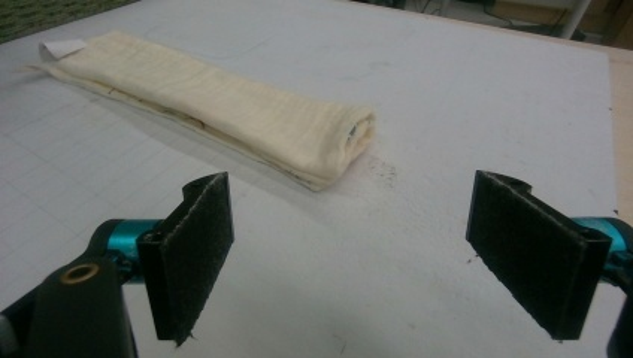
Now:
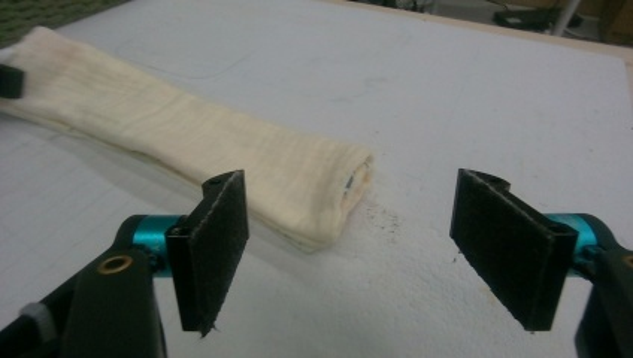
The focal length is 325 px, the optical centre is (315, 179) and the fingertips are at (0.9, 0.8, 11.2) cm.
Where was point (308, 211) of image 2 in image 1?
[316, 155]
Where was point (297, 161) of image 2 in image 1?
[308, 119]
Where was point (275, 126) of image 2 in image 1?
[290, 92]
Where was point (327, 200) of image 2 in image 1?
[333, 144]
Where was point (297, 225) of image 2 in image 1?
[307, 165]
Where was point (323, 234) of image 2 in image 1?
[329, 169]
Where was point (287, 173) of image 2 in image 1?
[299, 128]
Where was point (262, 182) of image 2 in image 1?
[277, 134]
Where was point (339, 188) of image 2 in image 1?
[344, 134]
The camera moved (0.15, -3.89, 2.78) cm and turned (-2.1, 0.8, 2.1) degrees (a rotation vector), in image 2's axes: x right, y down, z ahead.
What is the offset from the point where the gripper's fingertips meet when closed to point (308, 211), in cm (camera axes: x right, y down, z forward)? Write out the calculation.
Same point in image 1: (316, 155)
Lens distortion: small
With the camera's turn undone = (316, 155) rotated by (2.1, -0.8, -2.1) degrees = (310, 143)
Shift in y = 143 - 211 = -68 px
Pixels from centre = 143 - 179 = -36 px
Depth = (focal length · move down - pixels from centre · move ahead) / shift = (325 · (-3.89) - (-36) · 2.78) / (-68) = (-1264.25 - (-100.08)) / (-68) = -1164.17 / (-68) = 17.1 cm
Right of the camera = (x - centre x) · depth / focal length = (308 - 315) · 17.1 / 325 = -0.4 cm
Down from the camera = (y - centre y) · depth / focal length = (211 - 179) · 17.1 / 325 = 1.7 cm
From the fingertips = (right, down, depth) - fingertips = (-0.4, 1.7, 17.1) - (0.9, 0.8, 11.2) = (-1.3, 0.9, 5.9) cm
Would closing now pinch that exact spot? no
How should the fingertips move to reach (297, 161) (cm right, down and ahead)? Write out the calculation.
Same point in image 1: (308, 119)
Lens distortion: small
With the camera's turn undone = (308, 119) rotated by (2.1, -0.8, -2.1) degrees = (301, 107)
Shift in y = 107 - 161 = -54 px
Pixels from centre = 107 - 179 = -72 px
Depth = (focal length · move down - pixels from centre · move ahead) / shift = (325 · (-3.89) - (-72) · 2.78) / (-54) = (-1264.25 - (-200.16)) / (-54) = -1064.09 / (-54) = 19.7 cm
Right of the camera = (x - centre x) · depth / focal length = (297 - 315) · 19.7 / 325 = -1.1 cm
Down from the camera = (y - centre y) · depth / focal length = (161 - 179) · 19.7 / 325 = -1.1 cm
From the fingertips = (right, down, depth) - fingertips = (-1.1, -1.1, 19.7) - (0.9, 0.8, 11.2) = (-2.0, -1.9, 8.5) cm
Would closing now pinch that exact spot? no
